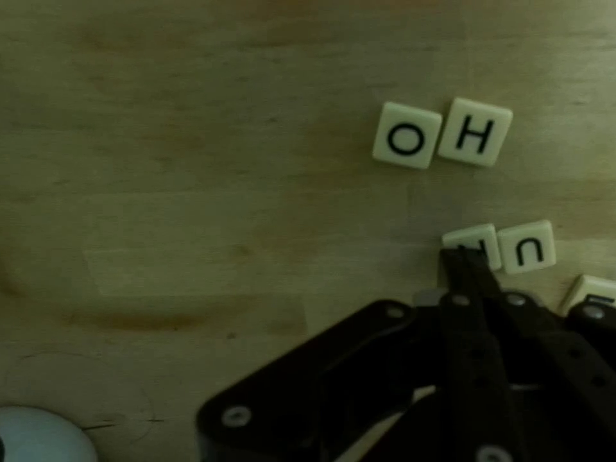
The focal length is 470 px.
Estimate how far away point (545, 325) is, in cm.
11.5
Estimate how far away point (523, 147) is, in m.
0.15
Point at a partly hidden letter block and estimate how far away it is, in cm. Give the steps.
Location: (525, 241)
Edges: (501, 252), (553, 242)
Size in pixels = sqrt((553 - 501)**2 + (252 - 242)**2) = 53 px
True size ~ 1.8 cm
Depth = focal length * true size / size in pixels = 470 * 1.8 / 53 = 16.0 cm
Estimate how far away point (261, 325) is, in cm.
19.7
